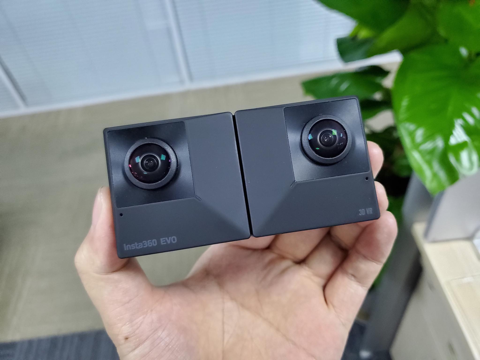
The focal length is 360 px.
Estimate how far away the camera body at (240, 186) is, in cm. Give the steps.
Edges: (110, 193), (368, 157)
Physical span: about 10.6 cm
Span in pixels = sqrt((368 - 110)^2 + (193 - 157)^2) = 260 px
Distance = focal length * physical span / span in pixels = 360 * 10.6 / 260 = 14.7 cm
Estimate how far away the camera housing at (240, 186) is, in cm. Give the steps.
Edges: (110, 193), (368, 157)
Physical span: about 10.6 cm
Span in pixels = sqrt((368 - 110)^2 + (193 - 157)^2) = 260 px
Distance = focal length * physical span / span in pixels = 360 * 10.6 / 260 = 14.7 cm
